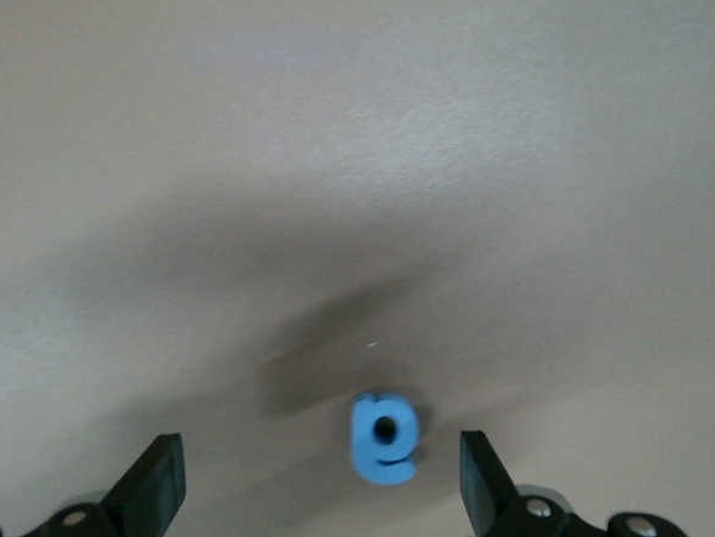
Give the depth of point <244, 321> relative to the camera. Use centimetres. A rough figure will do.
17 centimetres

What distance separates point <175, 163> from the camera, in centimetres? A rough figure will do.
16 centimetres

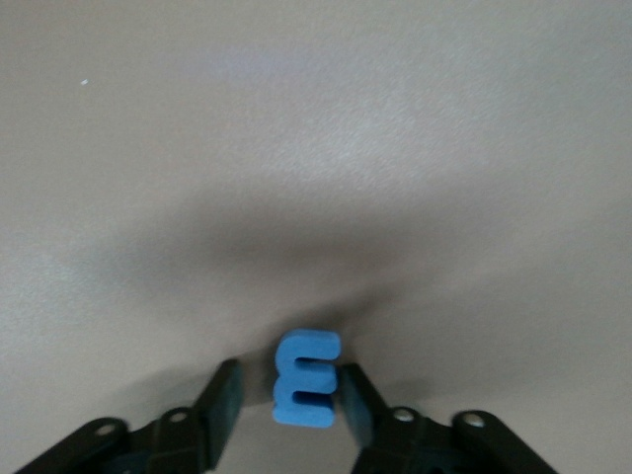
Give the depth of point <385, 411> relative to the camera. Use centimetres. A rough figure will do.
11 centimetres

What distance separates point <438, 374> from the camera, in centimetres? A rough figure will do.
15 centimetres

